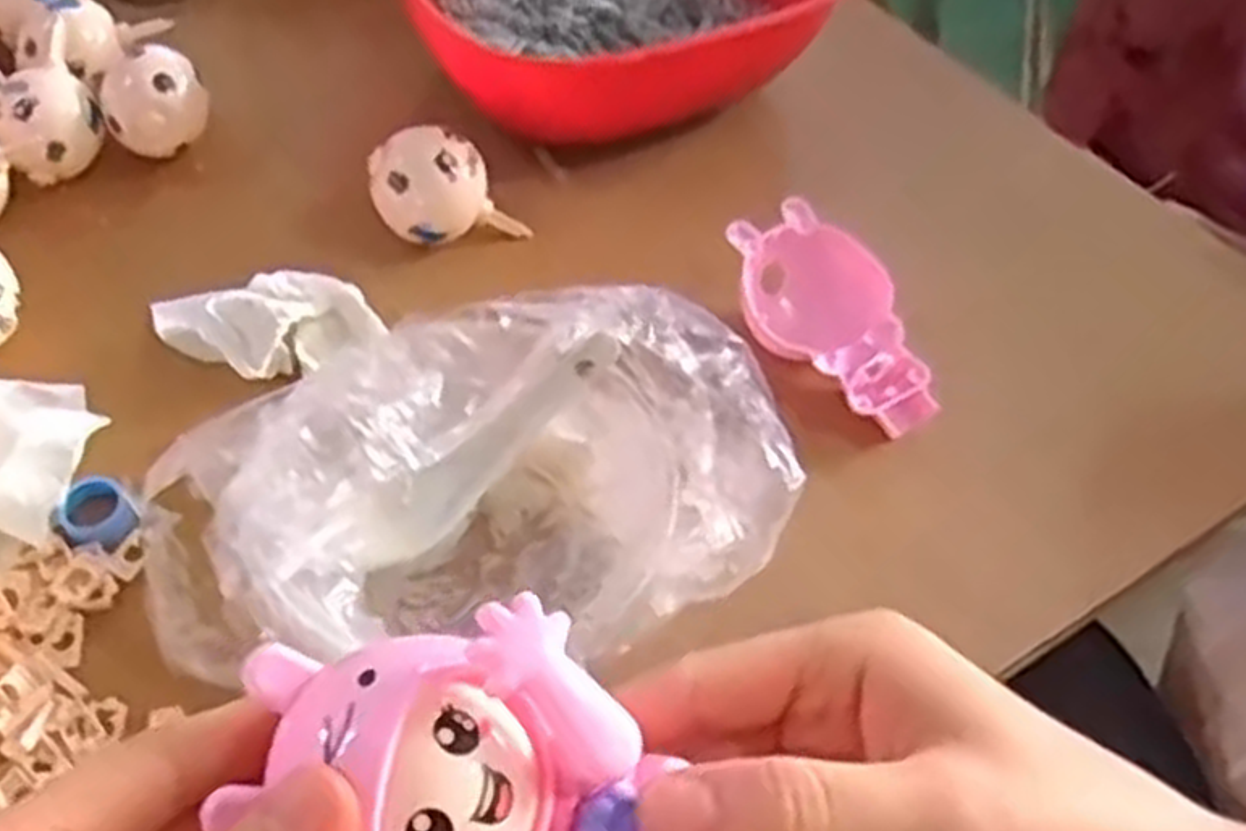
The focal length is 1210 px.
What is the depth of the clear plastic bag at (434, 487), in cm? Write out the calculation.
Edge pixels: (144, 524), (799, 457)
Physical size ≈ 23.1 cm
Apparent size = sqrt((799 - 144)^2 + (524 - 457)^2) = 658 px
Distance from the camera = focal length * physical size / apparent size = 1210 * 23.1 / 658 = 42.5 cm
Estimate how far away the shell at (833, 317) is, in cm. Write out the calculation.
Edge pixels: (734, 221), (930, 418)
Physical size ≈ 11.1 cm
Apparent size = sqrt((930 - 734)^2 + (418 - 221)^2) = 278 px
Distance from the camera = focal length * physical size / apparent size = 1210 * 11.1 / 278 = 48.3 cm
